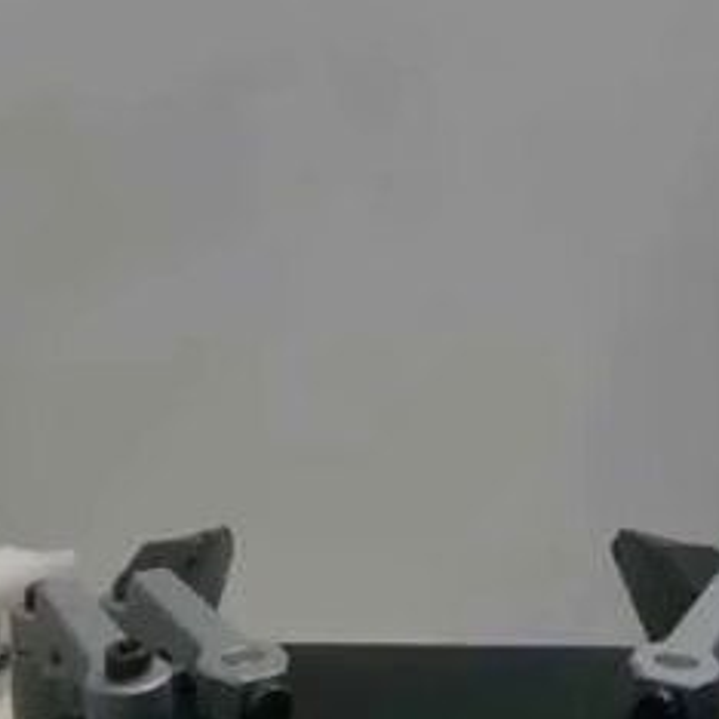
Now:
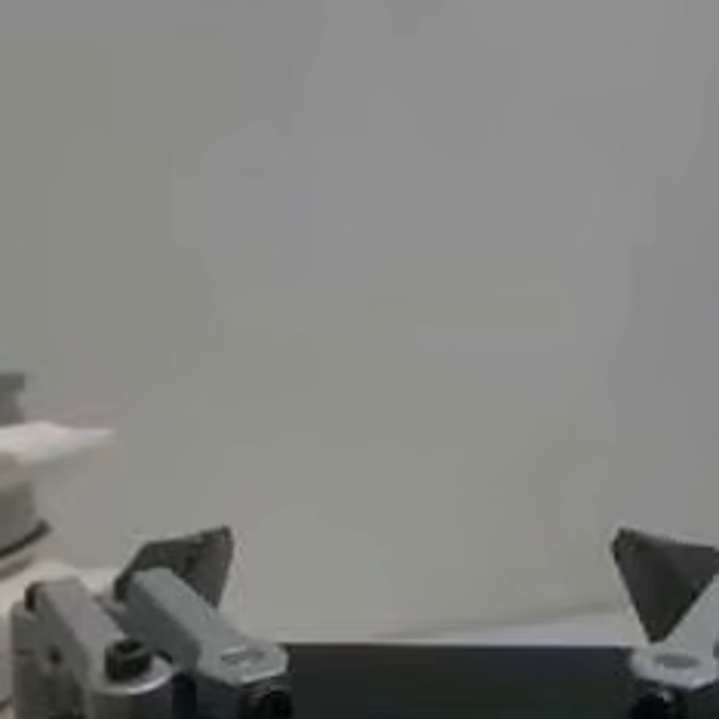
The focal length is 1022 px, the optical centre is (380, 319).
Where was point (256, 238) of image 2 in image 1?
[224, 340]
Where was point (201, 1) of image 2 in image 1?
[165, 109]
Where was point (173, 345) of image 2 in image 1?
[143, 451]
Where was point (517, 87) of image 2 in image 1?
[479, 184]
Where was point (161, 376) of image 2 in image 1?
[131, 483]
